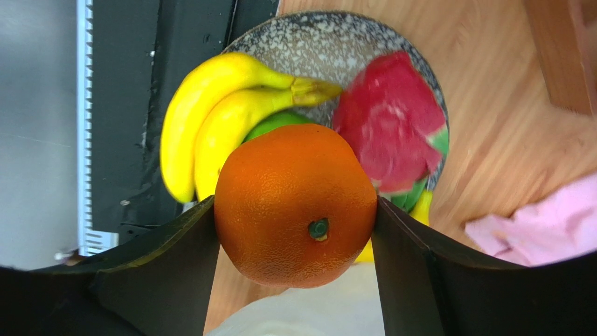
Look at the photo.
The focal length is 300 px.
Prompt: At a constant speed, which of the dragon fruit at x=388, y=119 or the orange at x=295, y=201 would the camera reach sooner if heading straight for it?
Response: the orange

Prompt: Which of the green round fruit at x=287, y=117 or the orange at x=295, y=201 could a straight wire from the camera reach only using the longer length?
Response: the green round fruit

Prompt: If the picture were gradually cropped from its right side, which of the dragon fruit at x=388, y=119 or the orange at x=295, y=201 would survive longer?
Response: the orange

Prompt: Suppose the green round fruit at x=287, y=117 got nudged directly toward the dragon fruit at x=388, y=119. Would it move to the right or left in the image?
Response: right

